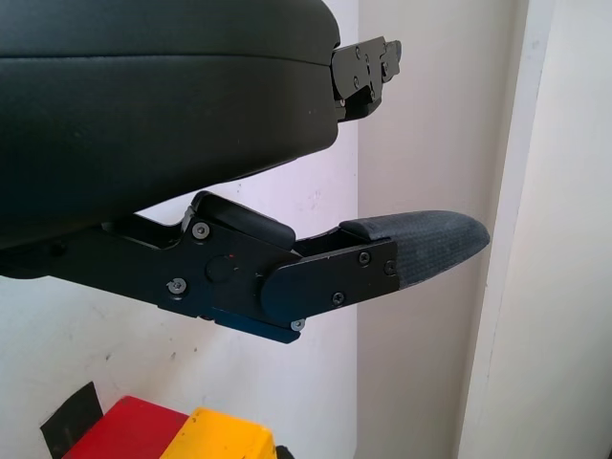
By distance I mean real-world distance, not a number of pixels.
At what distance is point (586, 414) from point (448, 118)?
56.5 cm

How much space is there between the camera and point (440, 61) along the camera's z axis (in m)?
0.48

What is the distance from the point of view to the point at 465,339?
0.63 meters

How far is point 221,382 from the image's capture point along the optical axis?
11.19 inches

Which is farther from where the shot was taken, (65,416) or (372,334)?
(372,334)

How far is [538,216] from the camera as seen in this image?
53.3 cm

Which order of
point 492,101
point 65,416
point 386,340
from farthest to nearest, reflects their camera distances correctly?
point 386,340
point 492,101
point 65,416

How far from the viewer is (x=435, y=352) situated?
0.66 metres

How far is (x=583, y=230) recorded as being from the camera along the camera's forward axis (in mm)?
524

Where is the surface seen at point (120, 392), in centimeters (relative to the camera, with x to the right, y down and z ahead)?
(-9.5, 8.5, 19.2)

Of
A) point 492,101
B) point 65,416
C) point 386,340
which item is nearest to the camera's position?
point 65,416

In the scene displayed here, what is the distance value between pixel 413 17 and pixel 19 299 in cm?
50.1

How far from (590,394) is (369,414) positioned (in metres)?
0.39

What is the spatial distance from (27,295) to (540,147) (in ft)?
1.86

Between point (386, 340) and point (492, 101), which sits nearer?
point (492, 101)

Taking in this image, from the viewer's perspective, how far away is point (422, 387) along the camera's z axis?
2.284 ft

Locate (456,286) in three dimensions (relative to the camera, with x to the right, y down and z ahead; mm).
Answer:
(239, 93, 591)

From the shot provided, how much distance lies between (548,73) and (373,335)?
0.48 meters

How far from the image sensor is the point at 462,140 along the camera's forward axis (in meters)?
0.50

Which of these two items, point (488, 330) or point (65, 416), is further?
point (488, 330)

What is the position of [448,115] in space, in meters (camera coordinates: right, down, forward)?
(0.191, -0.149, 0.496)

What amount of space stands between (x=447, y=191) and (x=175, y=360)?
0.43m

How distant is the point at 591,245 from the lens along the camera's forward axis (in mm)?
529
